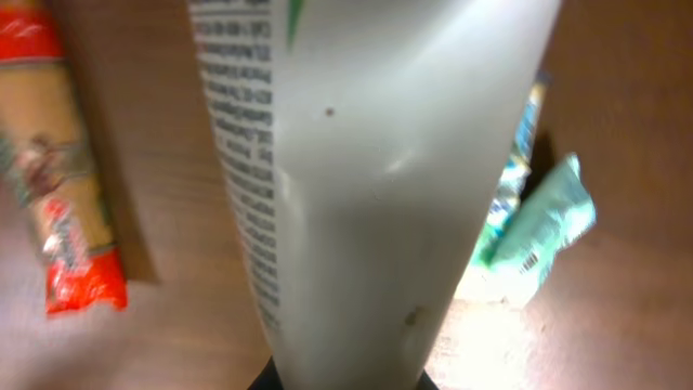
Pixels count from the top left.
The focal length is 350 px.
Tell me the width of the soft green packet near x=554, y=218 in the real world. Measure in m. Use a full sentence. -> To fit around the soft green packet near x=554, y=218, the fingers should spread 0.047m.
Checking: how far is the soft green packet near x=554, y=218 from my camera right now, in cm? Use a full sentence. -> The depth of the soft green packet near x=554, y=218 is 29.8cm.
